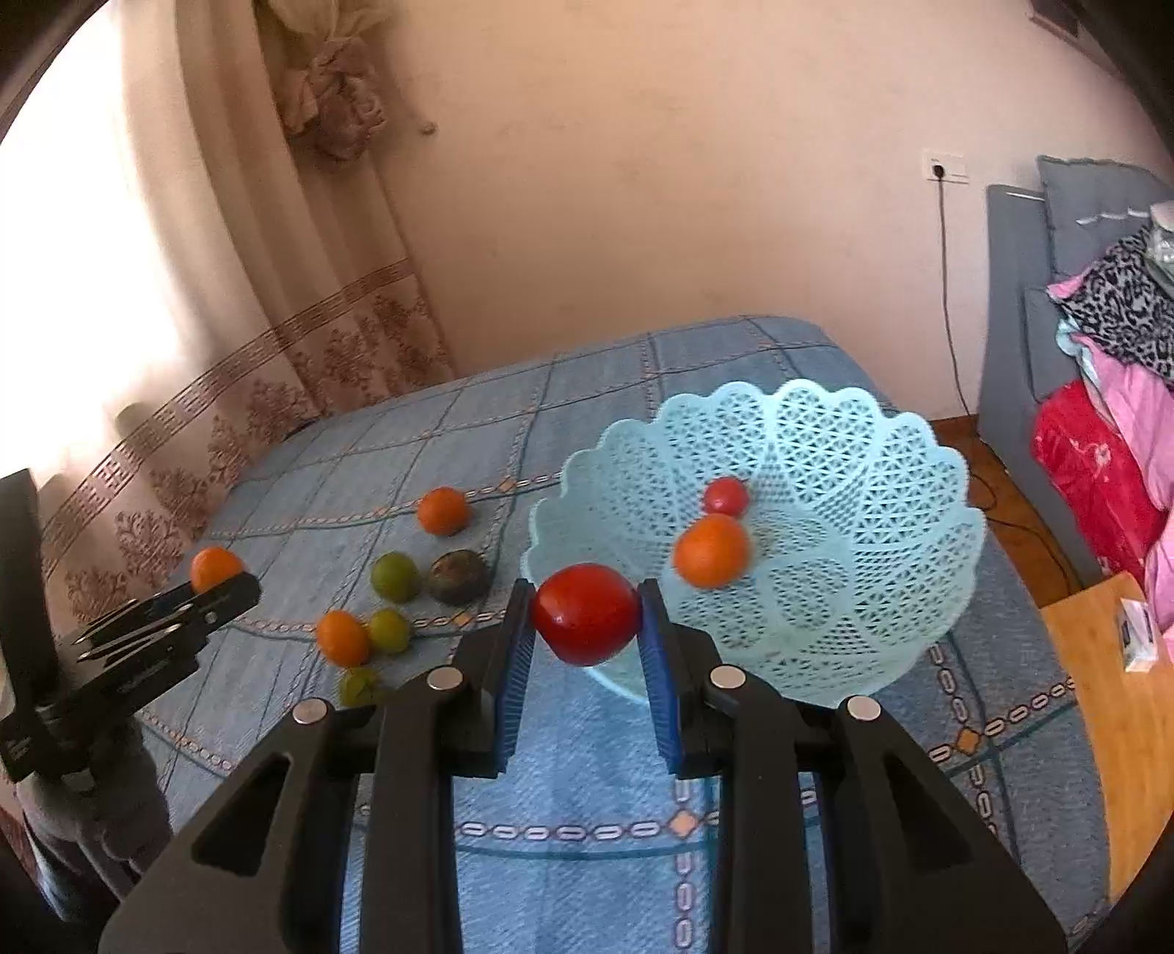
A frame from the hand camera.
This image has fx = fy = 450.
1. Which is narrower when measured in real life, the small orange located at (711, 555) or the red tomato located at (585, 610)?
red tomato
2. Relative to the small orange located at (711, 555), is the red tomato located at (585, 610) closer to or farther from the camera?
closer
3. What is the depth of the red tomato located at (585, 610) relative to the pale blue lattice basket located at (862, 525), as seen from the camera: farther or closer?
closer
